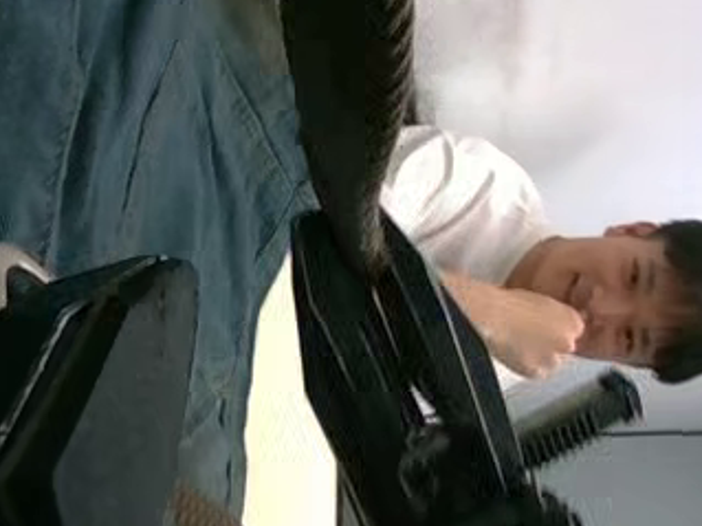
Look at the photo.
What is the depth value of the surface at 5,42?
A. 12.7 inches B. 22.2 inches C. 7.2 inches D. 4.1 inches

C. 7.2 inches

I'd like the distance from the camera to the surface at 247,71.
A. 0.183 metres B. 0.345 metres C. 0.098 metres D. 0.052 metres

B. 0.345 metres

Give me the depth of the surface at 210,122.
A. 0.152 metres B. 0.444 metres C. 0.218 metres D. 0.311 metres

D. 0.311 metres

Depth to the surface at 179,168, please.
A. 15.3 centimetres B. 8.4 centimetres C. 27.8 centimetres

C. 27.8 centimetres

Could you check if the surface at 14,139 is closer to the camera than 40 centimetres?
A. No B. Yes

B. Yes

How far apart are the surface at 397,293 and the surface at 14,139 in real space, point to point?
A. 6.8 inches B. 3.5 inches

B. 3.5 inches

